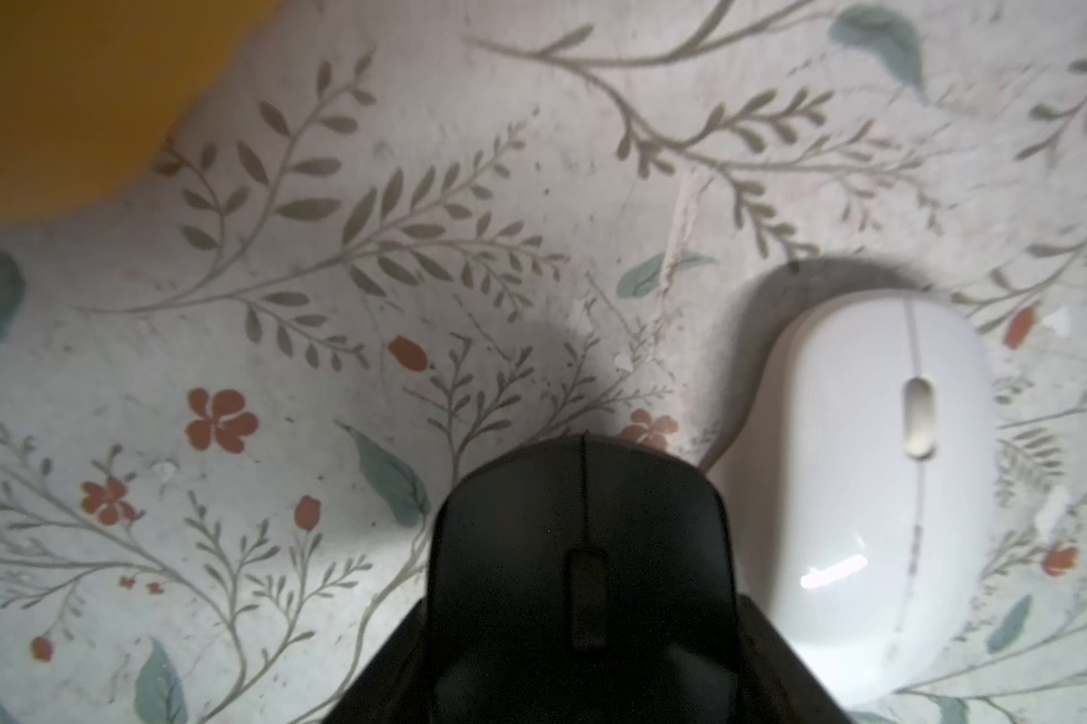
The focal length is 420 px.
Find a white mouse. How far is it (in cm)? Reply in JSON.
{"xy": [854, 476], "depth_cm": 8.9}
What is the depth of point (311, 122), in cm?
8.4
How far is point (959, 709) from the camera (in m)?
0.150
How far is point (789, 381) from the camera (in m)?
0.092
